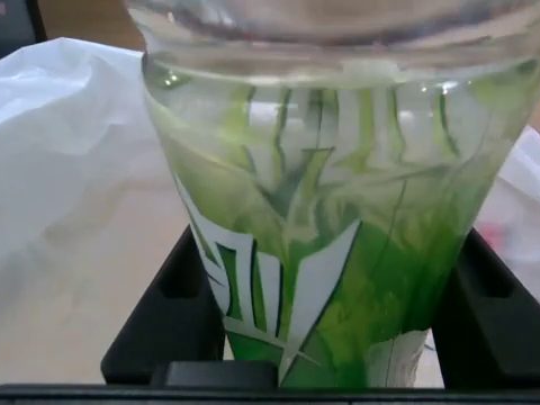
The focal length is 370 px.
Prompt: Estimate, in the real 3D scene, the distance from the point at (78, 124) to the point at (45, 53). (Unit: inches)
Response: 0.8 in

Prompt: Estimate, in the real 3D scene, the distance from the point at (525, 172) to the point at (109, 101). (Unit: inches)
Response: 7.1 in

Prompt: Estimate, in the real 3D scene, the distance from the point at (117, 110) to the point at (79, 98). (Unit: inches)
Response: 0.5 in

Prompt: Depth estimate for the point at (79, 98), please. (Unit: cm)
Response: 10.6 cm

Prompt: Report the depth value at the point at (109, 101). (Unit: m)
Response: 0.114 m

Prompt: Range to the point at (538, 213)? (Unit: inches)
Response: 6.6 in

